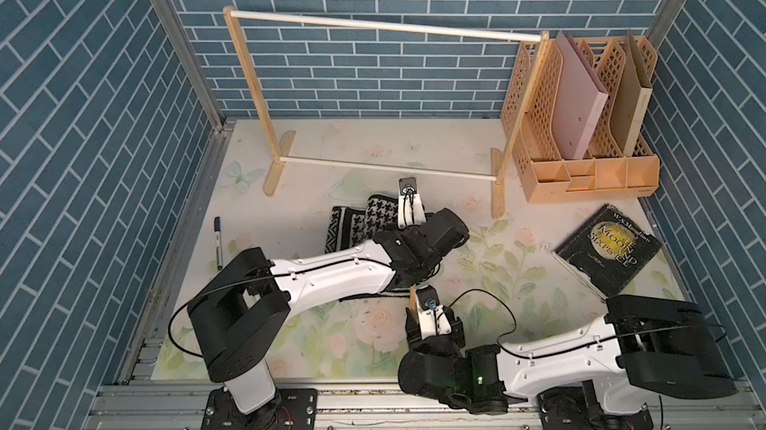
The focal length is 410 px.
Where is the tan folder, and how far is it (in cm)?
(635, 89), 90.1 cm
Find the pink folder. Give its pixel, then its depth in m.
(581, 97), 0.890 m
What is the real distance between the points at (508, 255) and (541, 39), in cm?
49.6
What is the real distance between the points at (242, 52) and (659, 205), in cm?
106.5
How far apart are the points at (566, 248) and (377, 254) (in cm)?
56.0
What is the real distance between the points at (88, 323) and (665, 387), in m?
0.90
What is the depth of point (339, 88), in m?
1.19
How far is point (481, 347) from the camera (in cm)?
62.1
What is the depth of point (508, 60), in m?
1.10
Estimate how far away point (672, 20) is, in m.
0.99
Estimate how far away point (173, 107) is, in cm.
104.2
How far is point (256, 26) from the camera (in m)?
1.03
